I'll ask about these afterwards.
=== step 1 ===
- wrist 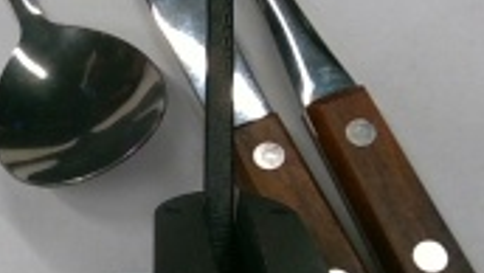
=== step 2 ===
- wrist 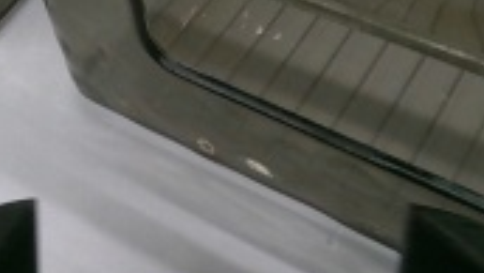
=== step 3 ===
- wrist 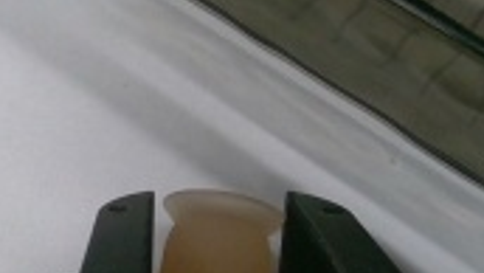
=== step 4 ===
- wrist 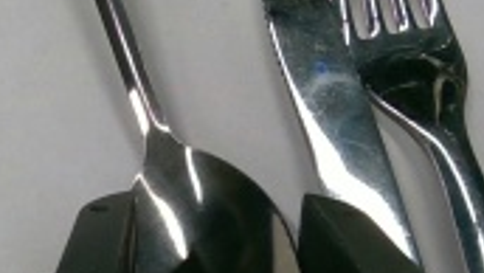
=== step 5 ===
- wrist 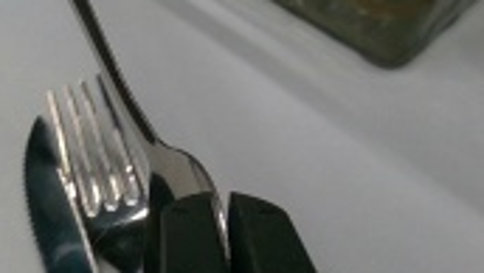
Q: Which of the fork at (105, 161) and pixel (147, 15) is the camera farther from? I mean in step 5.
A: Pixel (147, 15).
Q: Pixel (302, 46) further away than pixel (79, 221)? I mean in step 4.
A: Yep.
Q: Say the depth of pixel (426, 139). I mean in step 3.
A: 12.2 centimetres.
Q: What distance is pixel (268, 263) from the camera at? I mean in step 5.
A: 8.1 centimetres.
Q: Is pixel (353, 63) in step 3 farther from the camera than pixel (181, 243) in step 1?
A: Yep.
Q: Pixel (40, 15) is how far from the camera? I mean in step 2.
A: 19.1 centimetres.
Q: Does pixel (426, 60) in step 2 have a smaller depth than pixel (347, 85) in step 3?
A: Nope.
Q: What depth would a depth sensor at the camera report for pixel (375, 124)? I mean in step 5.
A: 21.2 centimetres.
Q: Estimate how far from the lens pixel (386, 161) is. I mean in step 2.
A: 11.9 centimetres.
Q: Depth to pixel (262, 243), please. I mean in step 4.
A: 9.0 centimetres.
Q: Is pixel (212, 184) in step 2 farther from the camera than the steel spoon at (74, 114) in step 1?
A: Yep.
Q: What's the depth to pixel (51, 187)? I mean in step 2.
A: 15.5 centimetres.
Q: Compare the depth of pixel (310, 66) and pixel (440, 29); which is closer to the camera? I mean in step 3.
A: Pixel (440, 29).
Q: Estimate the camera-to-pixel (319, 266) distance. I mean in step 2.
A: 14.2 centimetres.
